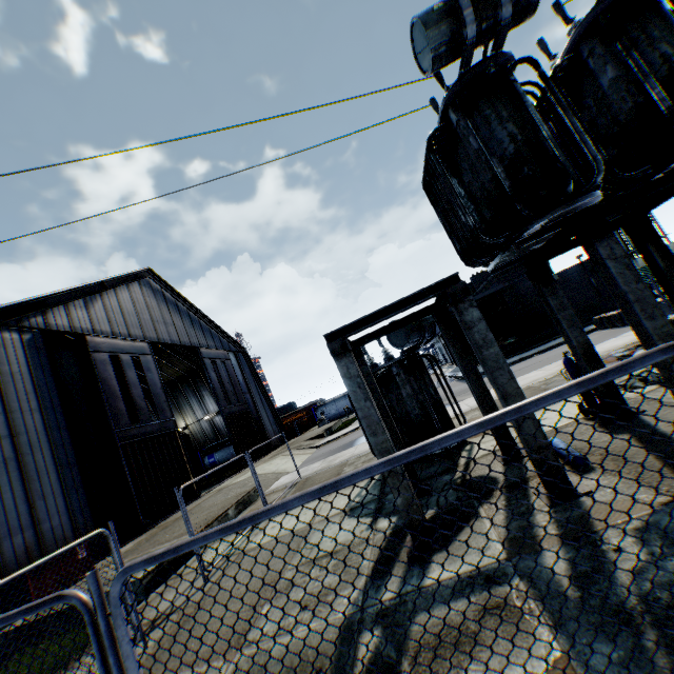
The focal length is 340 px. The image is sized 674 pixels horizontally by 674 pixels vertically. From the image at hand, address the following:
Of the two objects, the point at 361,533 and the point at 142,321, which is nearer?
the point at 361,533

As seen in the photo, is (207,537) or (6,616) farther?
(6,616)

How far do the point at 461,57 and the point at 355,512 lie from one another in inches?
360

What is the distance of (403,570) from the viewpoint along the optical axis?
4.80 metres

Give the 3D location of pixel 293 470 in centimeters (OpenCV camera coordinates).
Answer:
(-257, 784, 1983)

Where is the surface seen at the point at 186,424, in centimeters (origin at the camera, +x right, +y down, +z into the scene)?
(-1678, 983, 3769)

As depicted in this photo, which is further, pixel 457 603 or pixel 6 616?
pixel 457 603

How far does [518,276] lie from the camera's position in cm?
3033

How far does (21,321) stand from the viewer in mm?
15141

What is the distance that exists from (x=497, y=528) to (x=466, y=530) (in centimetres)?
50

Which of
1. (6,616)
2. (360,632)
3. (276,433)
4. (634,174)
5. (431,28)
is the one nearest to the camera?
(6,616)

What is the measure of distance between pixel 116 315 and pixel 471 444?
70.0 ft

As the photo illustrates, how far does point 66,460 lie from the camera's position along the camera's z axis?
14.3 m

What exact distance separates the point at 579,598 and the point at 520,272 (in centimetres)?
3162

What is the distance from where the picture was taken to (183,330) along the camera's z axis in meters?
27.2

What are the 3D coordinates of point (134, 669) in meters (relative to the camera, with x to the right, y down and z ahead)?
(-1.19, 1.95, 1.98)

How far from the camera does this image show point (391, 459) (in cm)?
182

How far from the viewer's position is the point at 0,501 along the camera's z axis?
1169 centimetres

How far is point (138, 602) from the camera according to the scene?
29.1 feet

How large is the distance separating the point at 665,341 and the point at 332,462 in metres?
13.2

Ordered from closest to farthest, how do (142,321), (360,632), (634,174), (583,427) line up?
(360,632)
(634,174)
(583,427)
(142,321)

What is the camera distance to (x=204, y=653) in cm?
492

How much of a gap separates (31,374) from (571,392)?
1931cm
